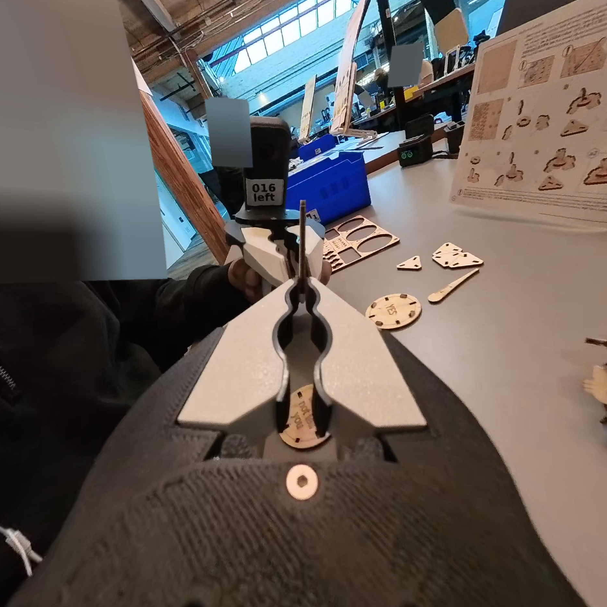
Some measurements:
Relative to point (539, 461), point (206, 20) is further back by 424.2 cm.
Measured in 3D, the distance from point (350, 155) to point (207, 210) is 155.8 cm.
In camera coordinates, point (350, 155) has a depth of 59.1 cm.
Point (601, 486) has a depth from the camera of 11.5 cm.
